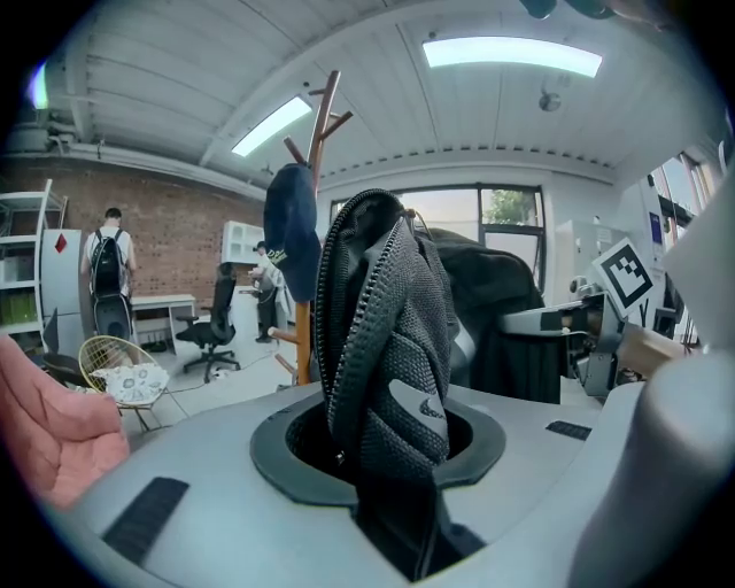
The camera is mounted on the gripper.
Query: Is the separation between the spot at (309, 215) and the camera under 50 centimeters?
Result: yes
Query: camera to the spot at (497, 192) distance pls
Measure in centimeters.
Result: 198 centimeters
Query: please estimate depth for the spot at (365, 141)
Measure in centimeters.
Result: 188 centimeters
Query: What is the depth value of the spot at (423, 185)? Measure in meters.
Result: 2.42 meters
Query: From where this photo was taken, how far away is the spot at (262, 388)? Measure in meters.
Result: 1.40 meters
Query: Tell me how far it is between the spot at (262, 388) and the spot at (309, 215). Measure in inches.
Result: 71 inches
